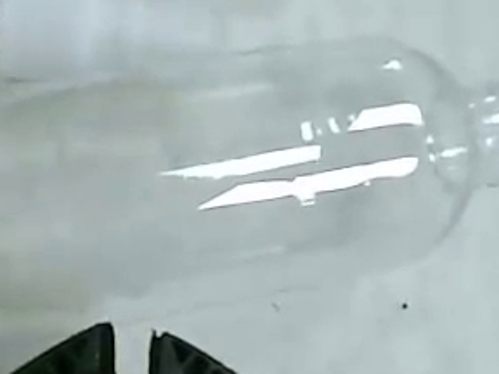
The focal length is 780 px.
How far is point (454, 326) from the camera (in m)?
0.175
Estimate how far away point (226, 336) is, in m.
0.166
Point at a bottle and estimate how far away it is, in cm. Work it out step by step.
Pixel: (44, 182)
Edges: (207, 62), (243, 295)
Size in the image = √((243 − 207)² + (295 − 62)²) = 236 px
Physical size ≈ 5.2 cm
Distance = focal length × physical size / size in the image = 780 × 5.2 / 236 = 17.2 cm
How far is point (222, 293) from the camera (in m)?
0.167
